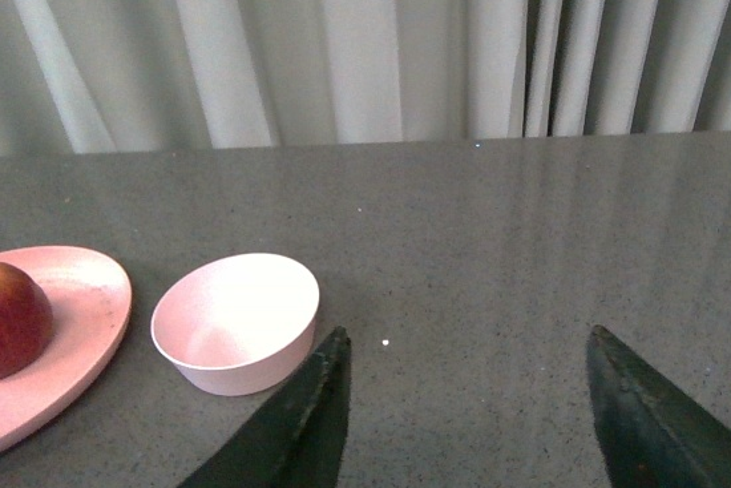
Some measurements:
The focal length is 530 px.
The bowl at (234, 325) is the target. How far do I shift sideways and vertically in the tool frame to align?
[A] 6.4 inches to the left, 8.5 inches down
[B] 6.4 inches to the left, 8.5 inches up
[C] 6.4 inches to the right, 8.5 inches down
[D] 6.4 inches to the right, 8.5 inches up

[A] 6.4 inches to the left, 8.5 inches down

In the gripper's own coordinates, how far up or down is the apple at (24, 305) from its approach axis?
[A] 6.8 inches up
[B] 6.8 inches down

[B] 6.8 inches down

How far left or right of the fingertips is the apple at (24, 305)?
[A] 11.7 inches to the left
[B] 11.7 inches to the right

[A] 11.7 inches to the left

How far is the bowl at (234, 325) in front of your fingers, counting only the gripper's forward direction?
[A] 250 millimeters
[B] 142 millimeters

[A] 250 millimeters

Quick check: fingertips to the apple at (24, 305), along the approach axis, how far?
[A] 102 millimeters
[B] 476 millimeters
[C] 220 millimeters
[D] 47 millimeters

[C] 220 millimeters

